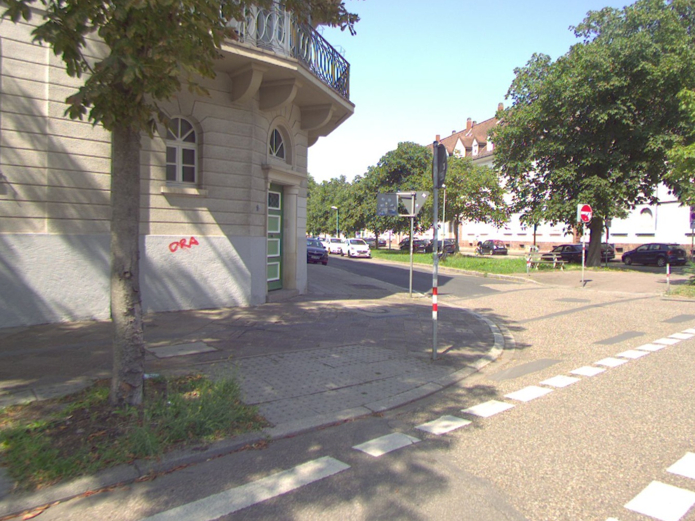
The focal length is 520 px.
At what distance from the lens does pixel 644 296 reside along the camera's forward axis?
48.0 feet

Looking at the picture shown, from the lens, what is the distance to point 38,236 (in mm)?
7302

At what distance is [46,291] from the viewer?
740 centimetres

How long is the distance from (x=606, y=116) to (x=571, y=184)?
4.53 m

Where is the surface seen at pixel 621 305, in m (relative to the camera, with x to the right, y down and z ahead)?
(6.36, 1.01, 12.27)

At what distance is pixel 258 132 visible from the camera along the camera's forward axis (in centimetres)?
1009

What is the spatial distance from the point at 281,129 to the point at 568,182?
19.0 m

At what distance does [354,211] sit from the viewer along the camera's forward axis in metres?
51.1

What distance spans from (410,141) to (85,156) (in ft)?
125

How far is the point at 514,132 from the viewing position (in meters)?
27.0

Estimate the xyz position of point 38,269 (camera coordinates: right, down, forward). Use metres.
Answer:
(-4.47, 0.12, 7.31)

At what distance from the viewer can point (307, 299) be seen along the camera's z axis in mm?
11394

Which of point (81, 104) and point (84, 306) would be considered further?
point (84, 306)

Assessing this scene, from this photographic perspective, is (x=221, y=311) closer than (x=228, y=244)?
Yes

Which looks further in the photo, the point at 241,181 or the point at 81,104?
the point at 241,181

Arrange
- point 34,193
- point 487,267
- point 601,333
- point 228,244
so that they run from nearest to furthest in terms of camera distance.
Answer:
point 34,193
point 601,333
point 228,244
point 487,267

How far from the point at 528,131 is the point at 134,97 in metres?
26.5

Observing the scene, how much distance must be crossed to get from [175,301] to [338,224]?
4751 cm

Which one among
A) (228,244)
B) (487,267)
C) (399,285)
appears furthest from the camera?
(487,267)

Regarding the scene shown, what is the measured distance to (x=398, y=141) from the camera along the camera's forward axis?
137 feet

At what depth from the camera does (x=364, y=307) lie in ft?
35.0

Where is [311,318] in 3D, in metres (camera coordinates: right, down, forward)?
(-0.64, 0.99, 9.20)

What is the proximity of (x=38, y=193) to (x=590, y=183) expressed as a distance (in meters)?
24.2
